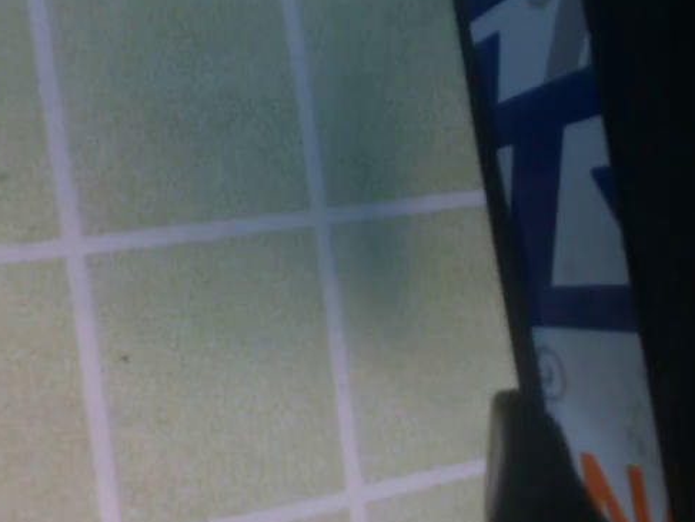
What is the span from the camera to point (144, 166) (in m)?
0.141

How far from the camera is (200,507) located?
0.142 meters

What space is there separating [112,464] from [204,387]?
1.9cm

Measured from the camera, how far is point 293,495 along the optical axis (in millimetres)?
146

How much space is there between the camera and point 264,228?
147 mm

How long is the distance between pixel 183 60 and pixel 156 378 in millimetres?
52

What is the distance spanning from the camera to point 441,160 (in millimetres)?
158

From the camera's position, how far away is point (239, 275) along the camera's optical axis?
14.5 centimetres

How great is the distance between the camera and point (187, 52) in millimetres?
145

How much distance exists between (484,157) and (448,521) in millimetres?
67

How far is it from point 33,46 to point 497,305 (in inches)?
3.57

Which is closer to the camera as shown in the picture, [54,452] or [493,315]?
[54,452]

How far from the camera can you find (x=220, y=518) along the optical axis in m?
0.143

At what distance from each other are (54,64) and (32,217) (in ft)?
0.080

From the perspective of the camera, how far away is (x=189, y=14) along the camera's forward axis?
146 mm

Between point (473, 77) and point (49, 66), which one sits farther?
point (473, 77)

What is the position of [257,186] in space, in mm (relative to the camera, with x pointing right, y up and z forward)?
(-15, 13, 147)

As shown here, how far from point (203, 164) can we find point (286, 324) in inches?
1.18

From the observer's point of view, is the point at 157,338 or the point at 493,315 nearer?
the point at 157,338

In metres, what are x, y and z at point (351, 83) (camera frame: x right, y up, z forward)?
(0.001, 0.031, 0.154)

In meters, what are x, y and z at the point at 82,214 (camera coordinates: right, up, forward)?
(-0.042, 0.007, 0.139)
